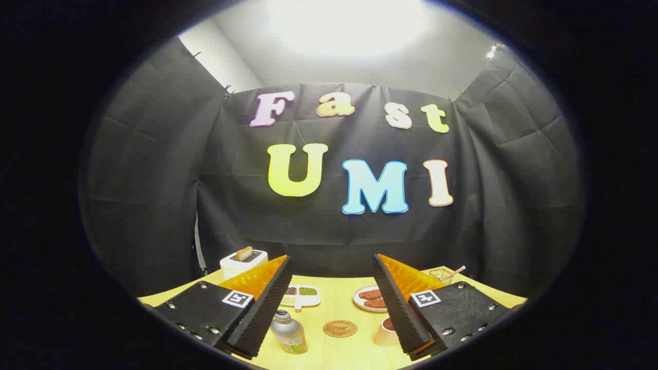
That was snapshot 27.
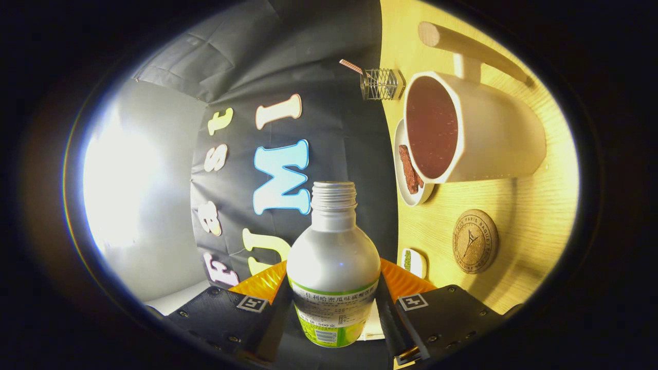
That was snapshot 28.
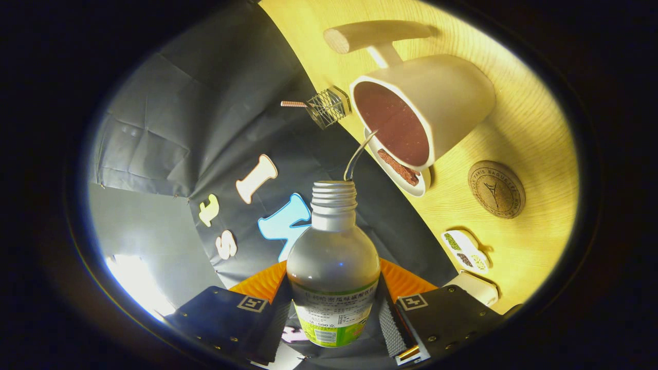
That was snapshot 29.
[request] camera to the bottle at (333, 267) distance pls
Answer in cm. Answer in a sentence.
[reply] From where the picture was taken, the bottle at (333, 267) is about 8.6 cm away.
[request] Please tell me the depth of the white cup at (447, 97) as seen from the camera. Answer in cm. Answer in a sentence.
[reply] The white cup at (447, 97) is at a depth of 5.3 cm.
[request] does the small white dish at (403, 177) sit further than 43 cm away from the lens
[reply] No
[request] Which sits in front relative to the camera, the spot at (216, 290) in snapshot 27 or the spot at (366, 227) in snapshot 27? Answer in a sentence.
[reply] When the spot at (216, 290) in snapshot 27 and the spot at (366, 227) in snapshot 27 are compared by distance to the camera, the closer is the spot at (216, 290) in snapshot 27.
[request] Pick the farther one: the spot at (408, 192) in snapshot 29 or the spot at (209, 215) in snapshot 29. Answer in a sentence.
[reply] Checking the spot at (408, 192) in snapshot 29 against the spot at (209, 215) in snapshot 29, the farther from the camera turns out to be the spot at (209, 215) in snapshot 29.
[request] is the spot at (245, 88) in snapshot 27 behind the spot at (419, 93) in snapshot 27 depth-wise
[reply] Yes
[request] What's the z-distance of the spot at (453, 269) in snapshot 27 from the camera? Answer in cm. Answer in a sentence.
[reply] Seen from the camera, the spot at (453, 269) in snapshot 27 lies at a depth of 70.1 cm.
